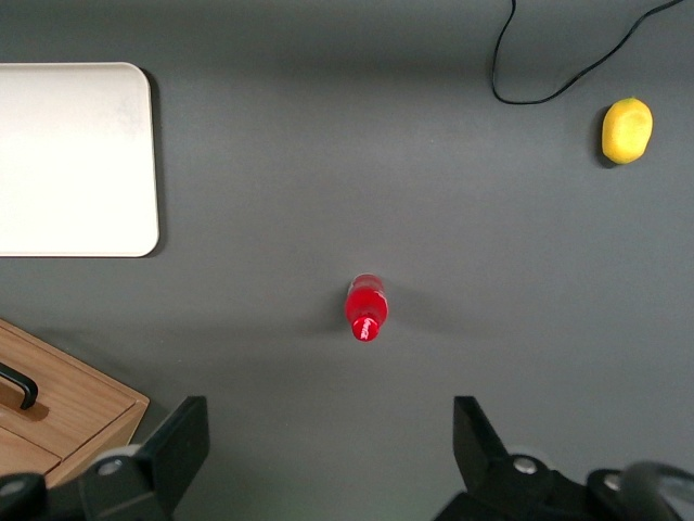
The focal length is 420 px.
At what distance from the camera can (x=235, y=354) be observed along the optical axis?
63.1 cm

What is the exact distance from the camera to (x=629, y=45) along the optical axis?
0.557 metres

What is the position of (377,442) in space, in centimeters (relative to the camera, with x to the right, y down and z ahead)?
(3.9, 28.1, 64.4)

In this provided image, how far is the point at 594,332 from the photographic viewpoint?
61.1cm

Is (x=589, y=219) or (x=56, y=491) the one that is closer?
(x=56, y=491)

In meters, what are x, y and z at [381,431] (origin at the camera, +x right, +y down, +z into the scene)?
(0.044, 0.263, 0.642)

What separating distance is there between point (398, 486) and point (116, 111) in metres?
0.701

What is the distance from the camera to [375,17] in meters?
0.560

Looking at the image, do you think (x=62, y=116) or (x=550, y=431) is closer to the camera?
(x=62, y=116)

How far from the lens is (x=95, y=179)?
1.966 feet

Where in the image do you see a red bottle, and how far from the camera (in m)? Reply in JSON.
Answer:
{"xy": [365, 306], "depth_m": 0.462}

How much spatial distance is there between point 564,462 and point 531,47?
61.4 centimetres

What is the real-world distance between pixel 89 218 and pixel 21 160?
0.127 m

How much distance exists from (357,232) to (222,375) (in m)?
0.299

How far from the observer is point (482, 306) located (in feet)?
2.002

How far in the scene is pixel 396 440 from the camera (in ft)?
2.111

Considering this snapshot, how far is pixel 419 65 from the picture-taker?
1.861ft

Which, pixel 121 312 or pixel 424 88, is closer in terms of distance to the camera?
pixel 424 88
